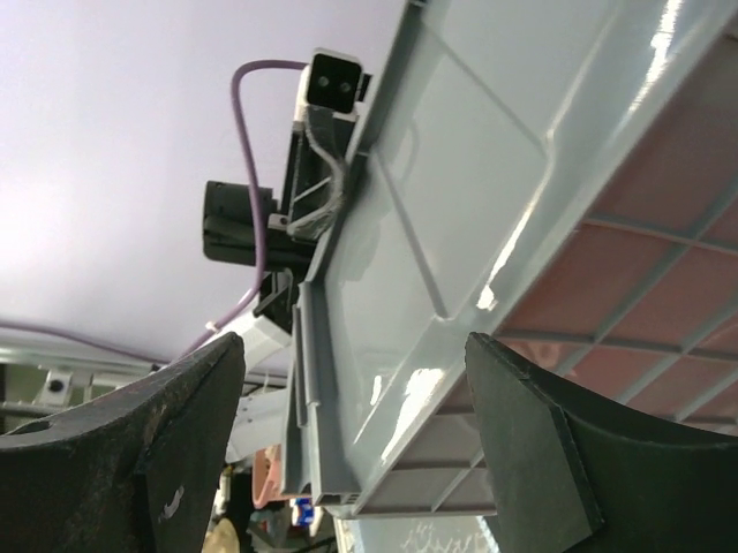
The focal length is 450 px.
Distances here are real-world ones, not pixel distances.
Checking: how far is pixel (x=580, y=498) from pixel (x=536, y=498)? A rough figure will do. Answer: 0.02 metres
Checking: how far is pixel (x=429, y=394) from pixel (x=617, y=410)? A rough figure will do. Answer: 0.10 metres
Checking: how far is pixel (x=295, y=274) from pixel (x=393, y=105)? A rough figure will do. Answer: 0.19 metres
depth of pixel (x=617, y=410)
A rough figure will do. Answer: 0.08 metres
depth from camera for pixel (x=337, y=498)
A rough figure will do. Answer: 0.22 metres
